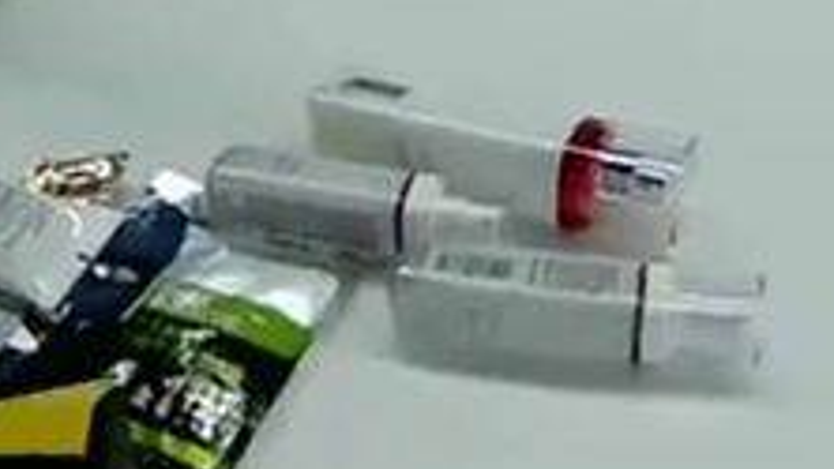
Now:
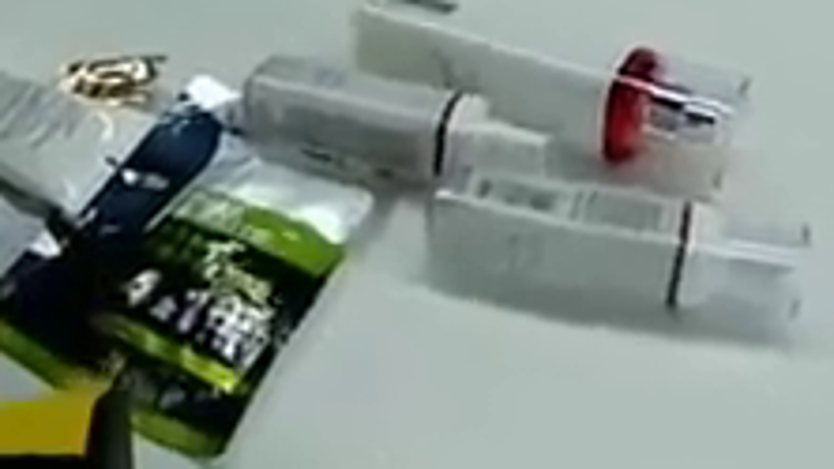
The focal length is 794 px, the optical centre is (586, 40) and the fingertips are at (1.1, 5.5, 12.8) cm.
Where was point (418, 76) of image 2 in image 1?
[375, 158]
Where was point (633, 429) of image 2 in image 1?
out of view
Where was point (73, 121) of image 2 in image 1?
[42, 220]
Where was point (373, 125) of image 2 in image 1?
[333, 208]
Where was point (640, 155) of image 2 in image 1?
[594, 222]
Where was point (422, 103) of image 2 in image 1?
[379, 184]
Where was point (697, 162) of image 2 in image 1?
[650, 223]
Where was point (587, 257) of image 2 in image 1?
[547, 322]
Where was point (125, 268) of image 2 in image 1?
[102, 359]
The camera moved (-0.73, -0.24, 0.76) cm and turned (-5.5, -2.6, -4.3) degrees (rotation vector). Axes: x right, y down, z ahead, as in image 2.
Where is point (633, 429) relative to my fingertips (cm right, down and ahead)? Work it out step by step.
Same point in image 1: out of view, so can't triangulate
Depth ≈ 20.3 cm
Right of the camera ≈ 1.3 cm
Down from the camera ≈ 10.9 cm
From the fingertips = (right, down, depth) − fingertips = (1.3, 10.9, 20.3) − (1.1, 5.5, 12.8) = (0.2, 5.4, 7.5) cm
Is that point where the fingertips would close? no
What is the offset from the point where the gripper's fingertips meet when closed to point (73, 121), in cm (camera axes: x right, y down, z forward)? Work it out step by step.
Same point in image 1: (42, 220)
Lens distortion: too large to triangulate
Depth ≈ 27.0 cm
Right of the camera ≈ -20.6 cm
Down from the camera ≈ 3.3 cm
From the fingertips = (right, down, depth) − fingertips = (-20.6, 3.3, 27.0) − (1.1, 5.5, 12.8) = (-21.7, -2.2, 14.2) cm
Is that point where the fingertips would close? no
